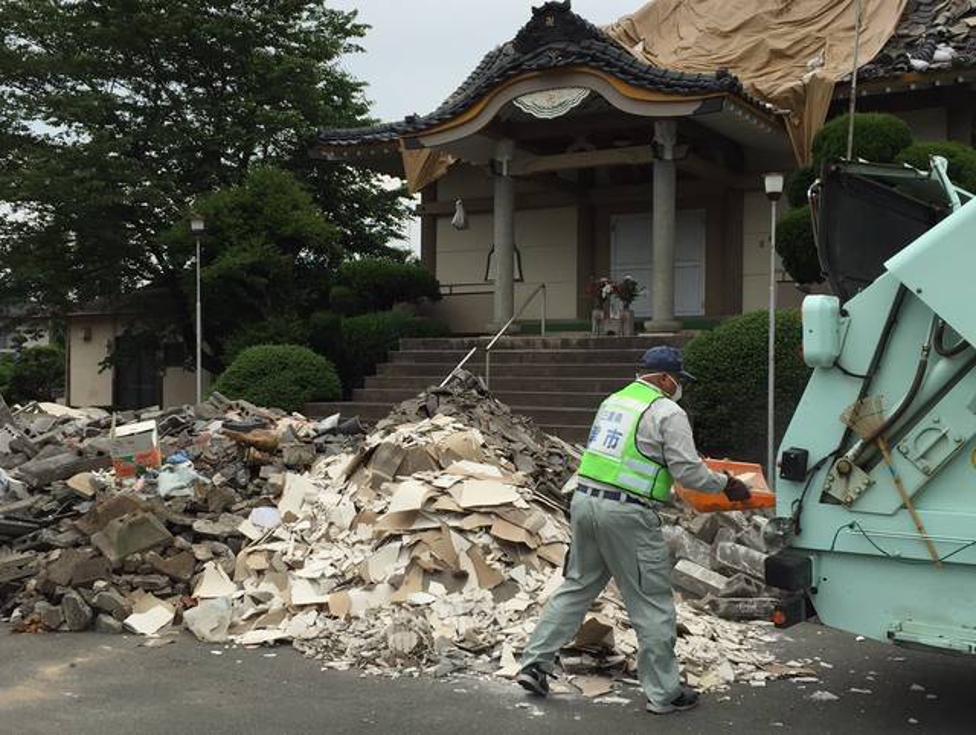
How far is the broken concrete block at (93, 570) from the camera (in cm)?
681.6
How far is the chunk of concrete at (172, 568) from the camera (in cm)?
702.7
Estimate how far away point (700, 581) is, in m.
6.918
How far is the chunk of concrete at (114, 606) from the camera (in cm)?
662.9
